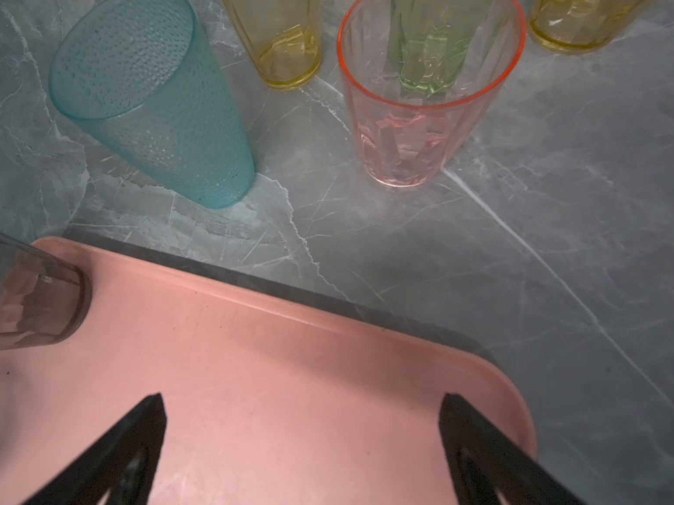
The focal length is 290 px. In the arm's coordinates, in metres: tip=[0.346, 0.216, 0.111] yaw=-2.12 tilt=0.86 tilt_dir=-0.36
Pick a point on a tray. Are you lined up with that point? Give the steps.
Tray: pixel (302, 395)
Where the gripper would land if it went straight down: (329, 389)
Gap right in the picture ≈ -0.018 m
Gap up in the picture ≈ -0.004 m
Picture right, in the arm's axes = (cos(yaw), sin(yaw)) = (cos(-2.12), sin(-2.12)) = (-0.522, -0.853)
Picture up, in the arm's axes = (-sin(yaw), cos(yaw)) = (0.853, -0.522)
Move = gap right · picture right + gap up · picture up = -0.018 · (-0.522, -0.853) + (-0.004) · (0.853, -0.522) = (0.006, 0.017) m
Goal = tip + move = (0.346, 0.216) + (0.006, 0.017) = (0.352, 0.233) m
Length of the move = √(0.006² + 0.017²) = 0.018 m
Lined up (within 0.02 m)? 0.018 < 0.02, so yes
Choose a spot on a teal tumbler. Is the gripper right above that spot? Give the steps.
Teal tumbler: pixel (131, 72)
Where the gripper would land if it went straight down: (329, 389)
Gap right in the picture ≈ -0.102 m
Gap up in the picture ≈ 0.167 m
Picture right, in the arm's axes = (cos(yaw), sin(yaw)) = (cos(-2.12), sin(-2.12)) = (-0.522, -0.853)
Picture up, in the arm's axes = (-sin(yaw), cos(yaw)) = (0.853, -0.522)
Move = gap right · picture right + gap up · picture up = -0.102 · (-0.522, -0.853) + 0.167 · (0.853, -0.522) = (0.196, 0.000) m
Goal = tip + move = (0.346, 0.216) + (0.196, 0.000) = (0.542, 0.216) m
Length of the move = √(0.196² + 0.000²) = 0.196 m
Lined up (within 0.02 m)? 0.196 ≥ 0.02, so no
